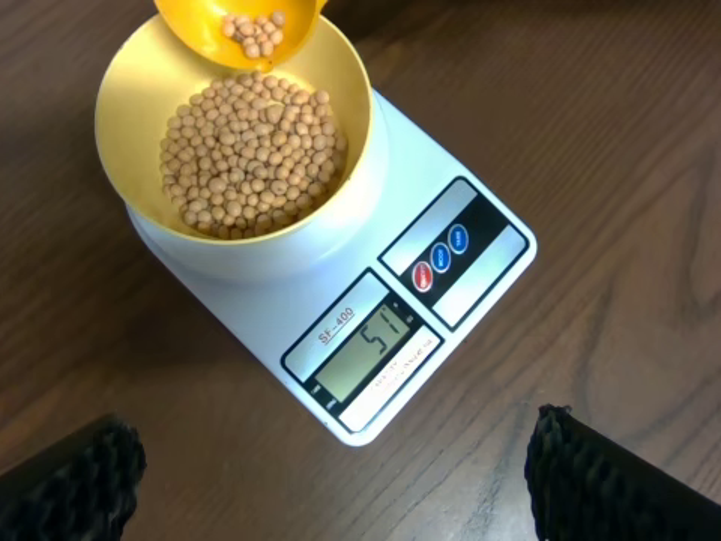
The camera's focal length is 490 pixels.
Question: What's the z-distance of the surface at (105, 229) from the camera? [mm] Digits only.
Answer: 275

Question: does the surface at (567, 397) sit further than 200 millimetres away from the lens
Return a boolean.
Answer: true

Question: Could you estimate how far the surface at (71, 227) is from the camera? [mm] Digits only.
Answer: 274

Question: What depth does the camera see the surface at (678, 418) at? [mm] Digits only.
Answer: 269

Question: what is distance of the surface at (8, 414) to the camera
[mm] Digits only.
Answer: 248

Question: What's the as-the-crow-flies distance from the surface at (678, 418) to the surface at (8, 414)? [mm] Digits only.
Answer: 359

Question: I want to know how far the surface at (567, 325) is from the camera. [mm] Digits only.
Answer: 277

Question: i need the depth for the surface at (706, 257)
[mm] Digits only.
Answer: 291

